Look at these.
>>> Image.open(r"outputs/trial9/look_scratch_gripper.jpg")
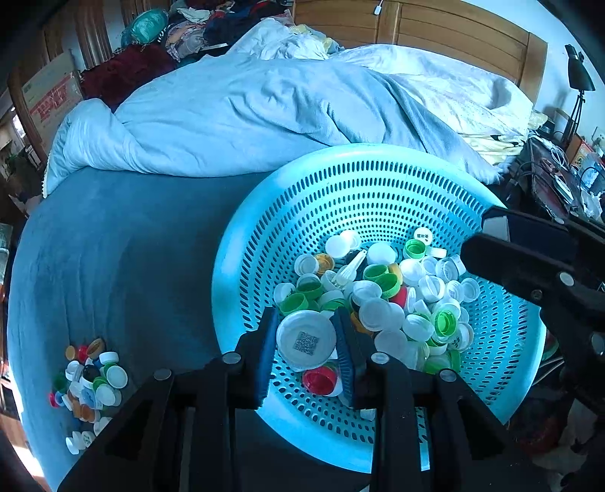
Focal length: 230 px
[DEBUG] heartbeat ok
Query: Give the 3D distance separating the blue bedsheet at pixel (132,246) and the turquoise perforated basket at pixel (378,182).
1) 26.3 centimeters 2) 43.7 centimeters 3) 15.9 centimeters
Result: 2
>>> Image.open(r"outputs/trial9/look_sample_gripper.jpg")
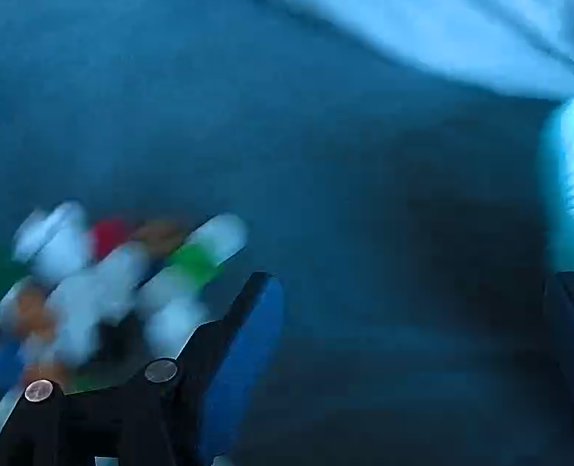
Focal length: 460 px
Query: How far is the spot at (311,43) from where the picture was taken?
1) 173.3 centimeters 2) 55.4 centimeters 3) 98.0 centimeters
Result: 2
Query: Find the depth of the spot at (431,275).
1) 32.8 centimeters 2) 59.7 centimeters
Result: 1
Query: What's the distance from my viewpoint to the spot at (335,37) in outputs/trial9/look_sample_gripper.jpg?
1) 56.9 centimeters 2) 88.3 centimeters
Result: 1
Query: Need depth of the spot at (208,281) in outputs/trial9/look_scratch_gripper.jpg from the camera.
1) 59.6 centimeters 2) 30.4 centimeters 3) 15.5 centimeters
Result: 2
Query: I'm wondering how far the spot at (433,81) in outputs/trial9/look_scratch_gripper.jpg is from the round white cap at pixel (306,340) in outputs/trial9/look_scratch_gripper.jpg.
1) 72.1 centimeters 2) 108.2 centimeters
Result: 1
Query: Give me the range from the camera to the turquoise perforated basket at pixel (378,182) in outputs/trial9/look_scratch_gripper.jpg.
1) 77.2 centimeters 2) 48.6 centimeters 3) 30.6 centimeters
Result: 3
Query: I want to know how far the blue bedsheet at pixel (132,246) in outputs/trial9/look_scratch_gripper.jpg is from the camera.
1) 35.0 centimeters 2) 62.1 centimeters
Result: 1
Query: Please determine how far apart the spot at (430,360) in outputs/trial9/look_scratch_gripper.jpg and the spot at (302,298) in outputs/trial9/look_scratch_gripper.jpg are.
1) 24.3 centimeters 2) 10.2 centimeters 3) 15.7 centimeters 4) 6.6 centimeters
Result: 3
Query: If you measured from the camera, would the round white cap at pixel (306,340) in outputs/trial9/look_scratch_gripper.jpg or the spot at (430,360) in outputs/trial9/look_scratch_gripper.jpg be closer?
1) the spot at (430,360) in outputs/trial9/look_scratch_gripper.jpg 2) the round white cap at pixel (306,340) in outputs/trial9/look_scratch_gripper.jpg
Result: 2
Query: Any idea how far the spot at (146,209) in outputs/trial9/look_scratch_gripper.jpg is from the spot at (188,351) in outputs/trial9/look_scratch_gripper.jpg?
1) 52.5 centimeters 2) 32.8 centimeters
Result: 2
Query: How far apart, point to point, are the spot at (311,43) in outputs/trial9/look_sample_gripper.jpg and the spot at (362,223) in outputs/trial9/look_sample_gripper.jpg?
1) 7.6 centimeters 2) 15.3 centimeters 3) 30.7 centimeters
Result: 3
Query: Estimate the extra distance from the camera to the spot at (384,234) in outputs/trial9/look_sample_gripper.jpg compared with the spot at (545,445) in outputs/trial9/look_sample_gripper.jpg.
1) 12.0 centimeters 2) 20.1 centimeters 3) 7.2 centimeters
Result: 1
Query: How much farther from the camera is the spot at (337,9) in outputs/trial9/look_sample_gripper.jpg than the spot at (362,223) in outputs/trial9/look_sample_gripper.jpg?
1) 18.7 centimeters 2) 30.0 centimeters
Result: 1
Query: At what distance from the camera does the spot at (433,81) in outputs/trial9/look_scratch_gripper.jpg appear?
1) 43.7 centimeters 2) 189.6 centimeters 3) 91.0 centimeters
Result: 1
